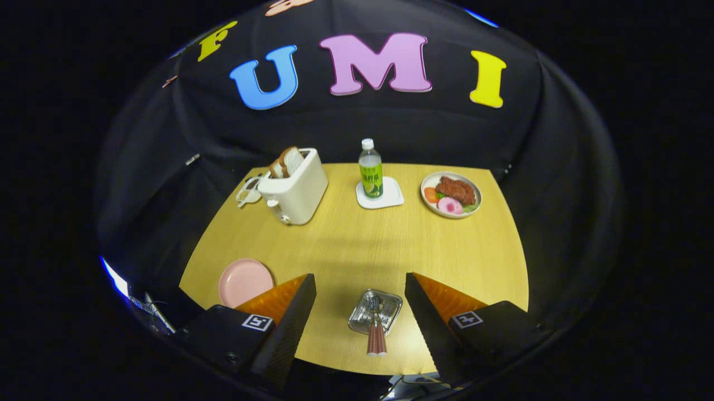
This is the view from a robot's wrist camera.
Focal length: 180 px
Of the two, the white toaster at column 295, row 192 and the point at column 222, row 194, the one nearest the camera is the white toaster at column 295, row 192.
